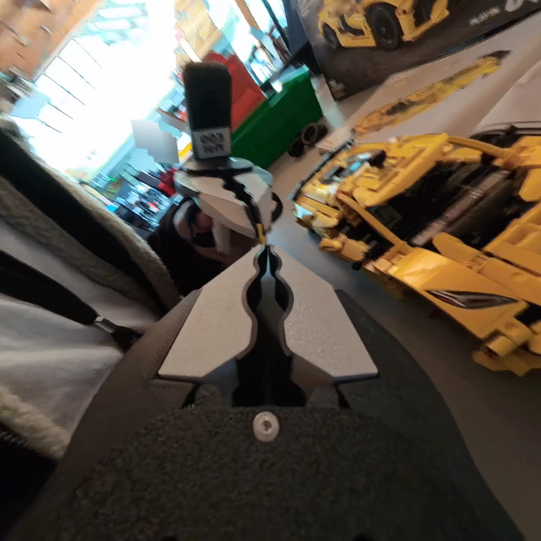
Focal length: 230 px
1. How much is the distance from pixel (272, 51) to pixel (18, 429)?
[A] 9.09 m
[B] 6.10 m
[C] 13.56 m
[D] 4.09 m
[D] 4.09 m
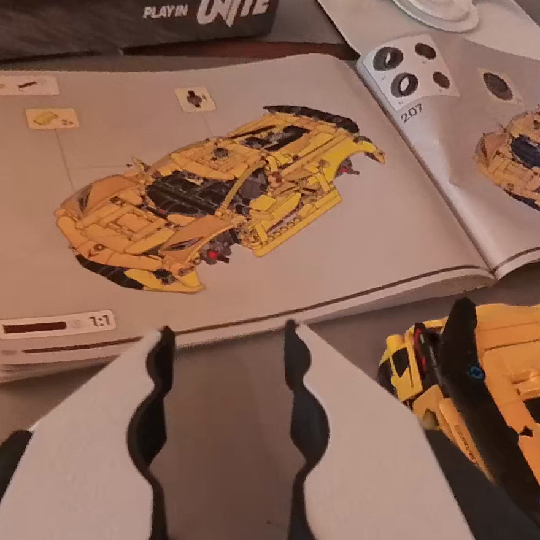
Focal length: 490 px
2. How much is the distance from pixel (73, 65) to pixel (425, 167)?
[A] 0.12 m
[B] 0.22 m
[B] 0.22 m
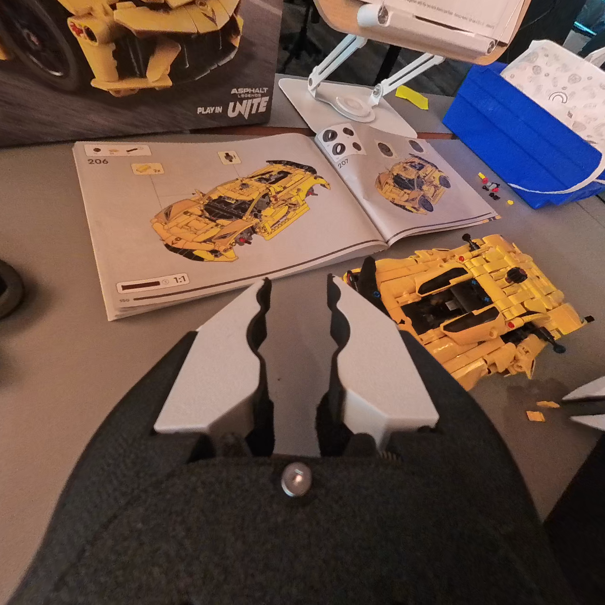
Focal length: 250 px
3. How much is the distance from pixel (409, 372) to pixel (443, 337)?
[A] 0.06 m
[B] 0.13 m
[B] 0.13 m
